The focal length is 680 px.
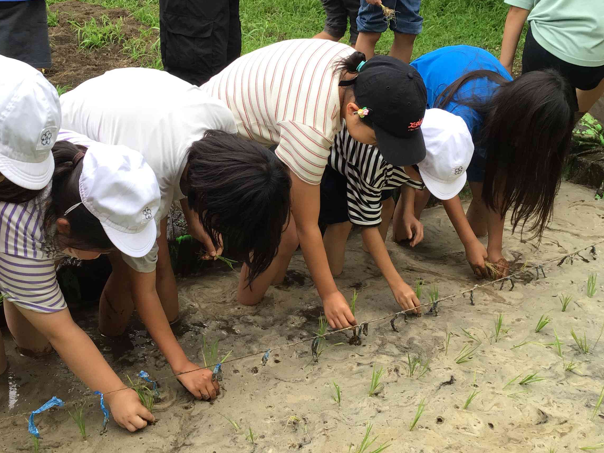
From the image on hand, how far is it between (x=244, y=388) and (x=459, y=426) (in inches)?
28.2

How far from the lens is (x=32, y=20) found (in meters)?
2.77

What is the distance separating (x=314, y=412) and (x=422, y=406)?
344 mm

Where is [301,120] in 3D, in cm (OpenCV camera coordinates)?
(0, -36, 230)

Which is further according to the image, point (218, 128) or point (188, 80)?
point (188, 80)

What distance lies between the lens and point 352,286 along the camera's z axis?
3.11 meters

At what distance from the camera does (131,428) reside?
209 centimetres

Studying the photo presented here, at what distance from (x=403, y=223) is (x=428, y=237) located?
258 millimetres

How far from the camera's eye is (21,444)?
2.08 metres

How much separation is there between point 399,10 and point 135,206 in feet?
8.49

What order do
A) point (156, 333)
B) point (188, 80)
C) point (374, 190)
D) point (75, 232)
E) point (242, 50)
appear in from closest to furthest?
point (75, 232), point (156, 333), point (374, 190), point (188, 80), point (242, 50)

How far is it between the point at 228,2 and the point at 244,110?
97 cm

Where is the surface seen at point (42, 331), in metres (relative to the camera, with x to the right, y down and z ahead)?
(-0.79, 0.32, 2.04)

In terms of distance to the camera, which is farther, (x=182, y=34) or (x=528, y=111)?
(x=182, y=34)

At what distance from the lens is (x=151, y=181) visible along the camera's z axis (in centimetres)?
187

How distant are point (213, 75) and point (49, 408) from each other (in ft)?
5.74

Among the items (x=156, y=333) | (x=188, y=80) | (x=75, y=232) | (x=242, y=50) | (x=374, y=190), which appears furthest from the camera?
(x=242, y=50)

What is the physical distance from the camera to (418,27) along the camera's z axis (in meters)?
3.96

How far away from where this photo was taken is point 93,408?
2238 millimetres

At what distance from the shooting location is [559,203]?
398 centimetres

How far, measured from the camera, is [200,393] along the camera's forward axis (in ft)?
7.48

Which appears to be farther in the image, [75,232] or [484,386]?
[484,386]

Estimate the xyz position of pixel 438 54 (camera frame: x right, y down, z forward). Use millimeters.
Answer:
(613, -774, 3114)
